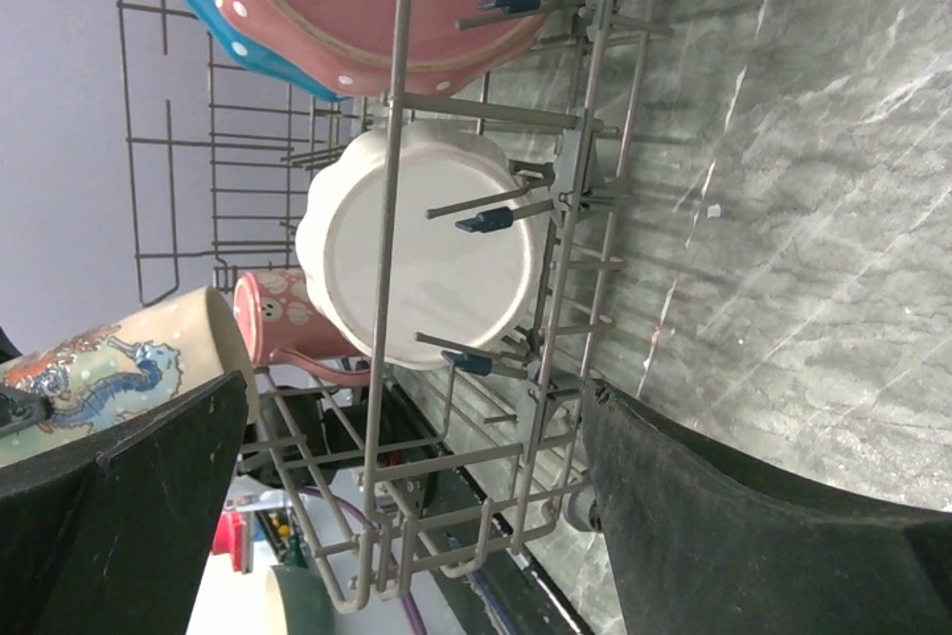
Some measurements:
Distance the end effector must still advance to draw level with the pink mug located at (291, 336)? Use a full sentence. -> Ignoring sideways offset, the pink mug located at (291, 336) is ahead of the fingertips along the gripper's axis by 221 mm.
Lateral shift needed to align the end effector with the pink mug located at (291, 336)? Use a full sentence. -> Laterally, the pink mug located at (291, 336) lies away from the gripper tips by 116 mm to the left.
